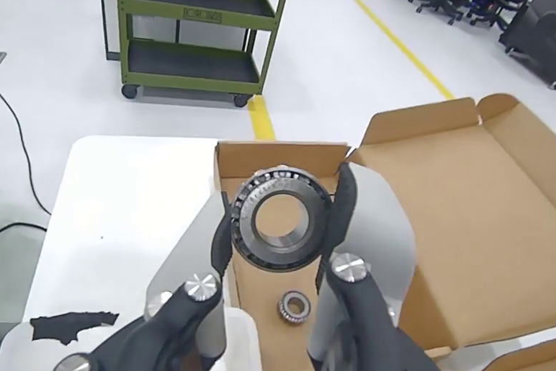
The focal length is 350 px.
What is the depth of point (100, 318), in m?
0.272
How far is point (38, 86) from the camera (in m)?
1.484
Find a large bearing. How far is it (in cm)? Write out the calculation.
Location: (292, 251)
Edge pixels: (269, 269), (288, 167)
Size in pixels = √((288 - 269)² + (269 - 167)²) = 104 px
Real size ≈ 3.9 cm
Distance from the camera = focal length · real size / size in pixels = 350 · 3.9 / 104 = 13.1 cm
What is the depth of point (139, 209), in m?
0.471
